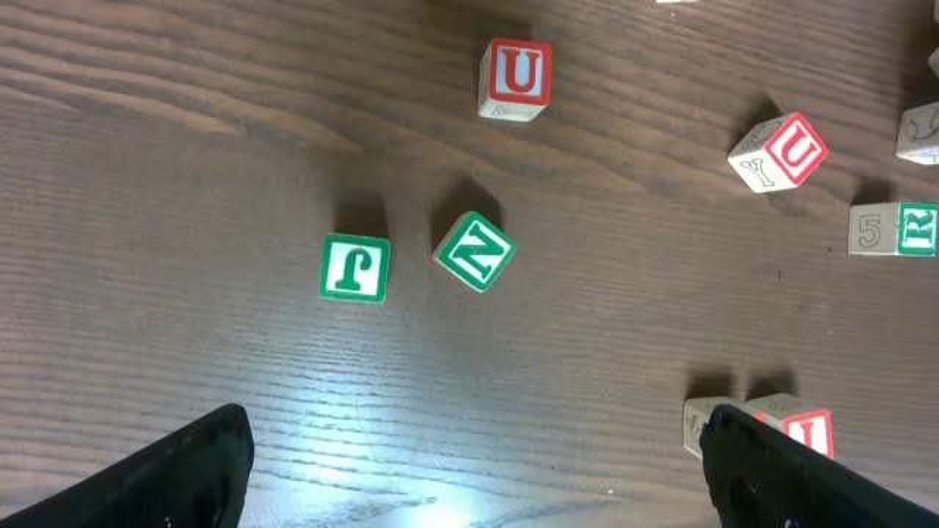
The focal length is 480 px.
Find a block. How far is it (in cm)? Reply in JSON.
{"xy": [773, 159], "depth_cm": 25.4}
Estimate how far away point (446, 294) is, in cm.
25.9
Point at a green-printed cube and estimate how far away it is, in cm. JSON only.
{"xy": [474, 251], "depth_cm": 22.9}
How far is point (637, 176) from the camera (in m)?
0.273
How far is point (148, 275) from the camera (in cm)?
23.4
